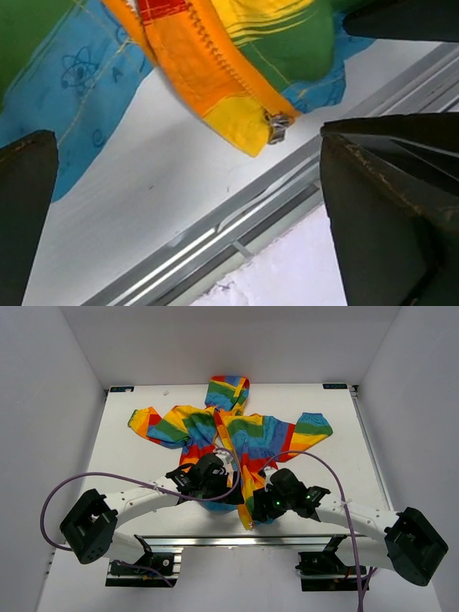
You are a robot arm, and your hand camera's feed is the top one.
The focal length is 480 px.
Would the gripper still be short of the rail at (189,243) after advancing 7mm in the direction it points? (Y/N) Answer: Y
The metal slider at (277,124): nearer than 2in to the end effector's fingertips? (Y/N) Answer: N
